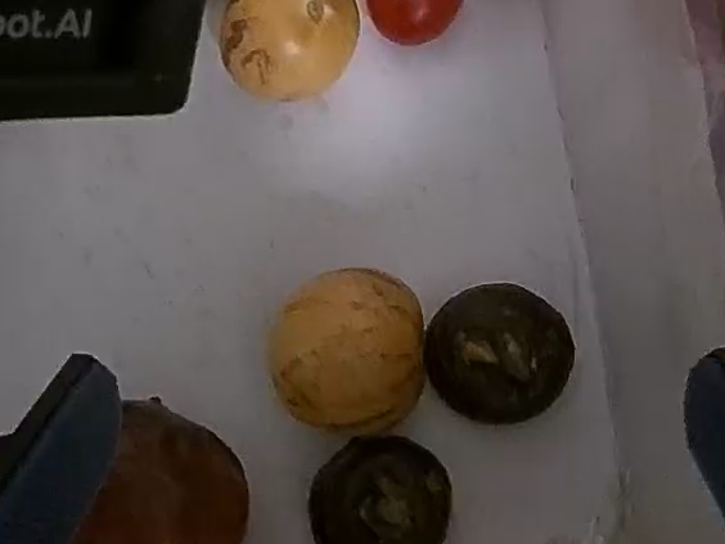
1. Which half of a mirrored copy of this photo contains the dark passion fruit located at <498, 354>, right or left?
left
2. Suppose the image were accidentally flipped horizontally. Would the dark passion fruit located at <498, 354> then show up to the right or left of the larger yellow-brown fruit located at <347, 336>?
left
